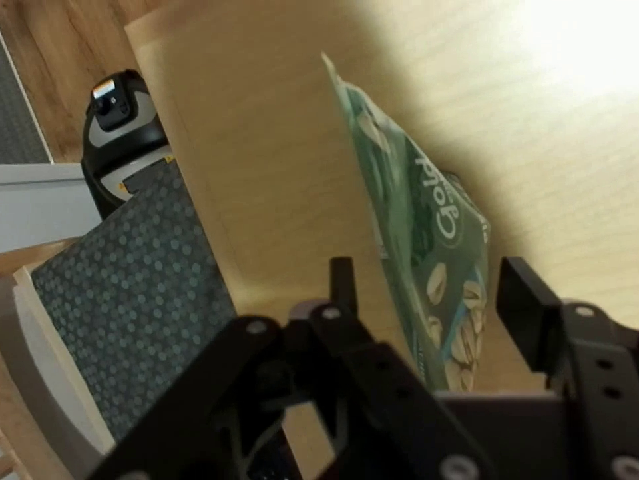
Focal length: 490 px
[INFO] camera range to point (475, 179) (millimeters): 307
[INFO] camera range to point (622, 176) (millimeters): 281
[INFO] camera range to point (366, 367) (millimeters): 96
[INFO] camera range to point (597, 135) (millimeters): 282
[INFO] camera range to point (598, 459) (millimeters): 69
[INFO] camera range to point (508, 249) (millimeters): 306
